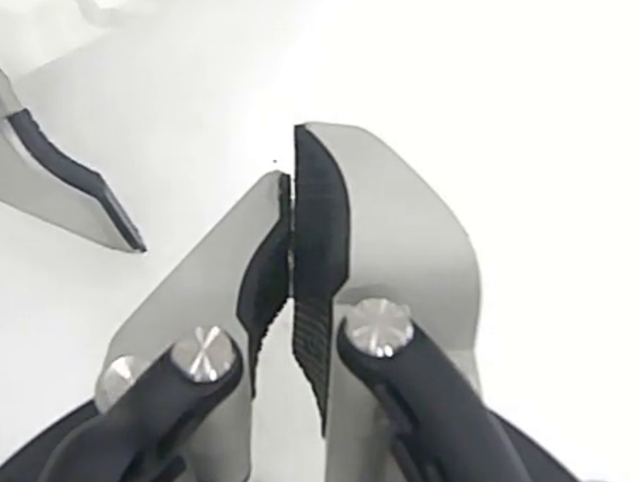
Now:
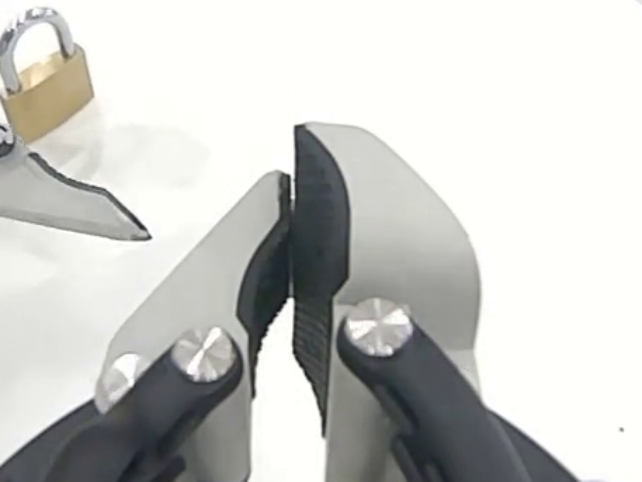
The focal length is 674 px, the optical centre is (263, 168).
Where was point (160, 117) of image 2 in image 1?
out of view
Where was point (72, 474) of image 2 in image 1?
on the gripper
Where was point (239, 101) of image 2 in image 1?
out of view
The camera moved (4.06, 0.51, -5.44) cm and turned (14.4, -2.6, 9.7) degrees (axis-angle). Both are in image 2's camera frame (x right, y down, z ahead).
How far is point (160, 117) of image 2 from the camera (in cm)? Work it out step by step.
Match in image 1: out of view, so can't triangulate
Estimated depth ≈ 32.8 cm
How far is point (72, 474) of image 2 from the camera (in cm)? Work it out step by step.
Match in image 1: it moves with the camera, so can't triangulate
Estimated depth ≈ 7.0 cm
